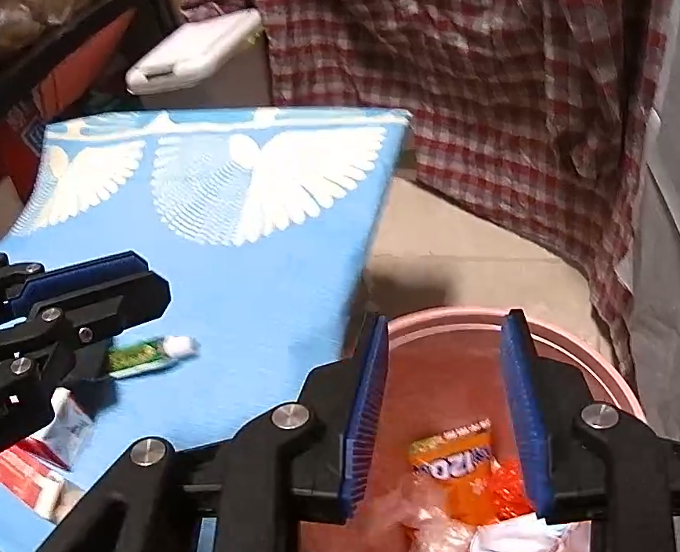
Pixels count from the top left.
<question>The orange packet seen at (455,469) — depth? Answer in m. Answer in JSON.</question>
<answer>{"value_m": 0.457}</answer>
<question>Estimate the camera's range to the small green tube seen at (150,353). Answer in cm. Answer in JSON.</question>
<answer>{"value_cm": 33.8}</answer>
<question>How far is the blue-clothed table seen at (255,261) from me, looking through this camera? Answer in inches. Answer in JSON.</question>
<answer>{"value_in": 15.3}</answer>
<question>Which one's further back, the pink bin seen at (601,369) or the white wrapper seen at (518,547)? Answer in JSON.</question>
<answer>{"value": "white wrapper"}</answer>
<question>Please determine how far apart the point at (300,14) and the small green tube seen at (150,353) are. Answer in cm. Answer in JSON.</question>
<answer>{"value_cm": 66.0}</answer>
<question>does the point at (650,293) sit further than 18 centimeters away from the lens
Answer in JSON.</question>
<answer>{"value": true}</answer>
